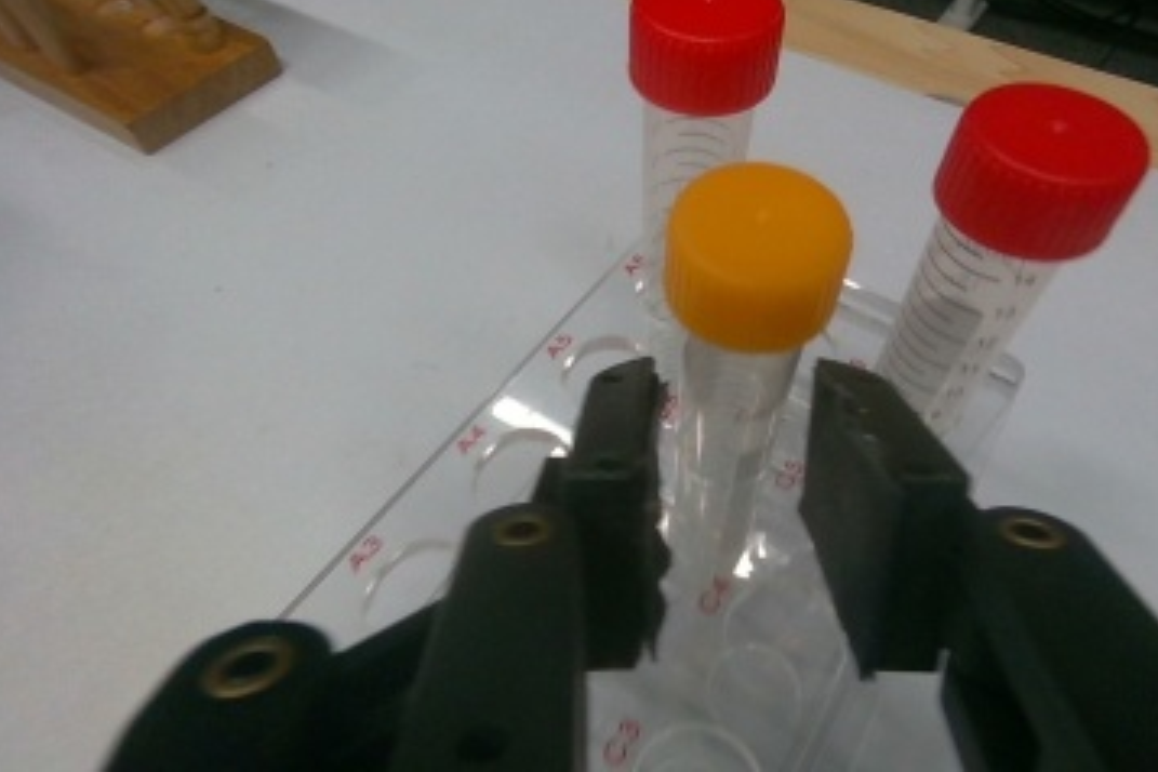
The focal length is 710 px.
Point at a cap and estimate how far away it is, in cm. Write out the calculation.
Position in the image: (757, 235)
Opposite edges: (741, 347), (771, 168)
Apparent size = √((771 - 741)² + (347 - 168)²) = 181 px
Real size ≈ 1.7 cm
Distance from the camera = focal length × real size / apparent size = 710 × 1.7 / 181 = 6.7 cm
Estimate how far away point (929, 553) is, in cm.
7.5
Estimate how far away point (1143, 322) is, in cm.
22.7
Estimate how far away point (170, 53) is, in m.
0.282
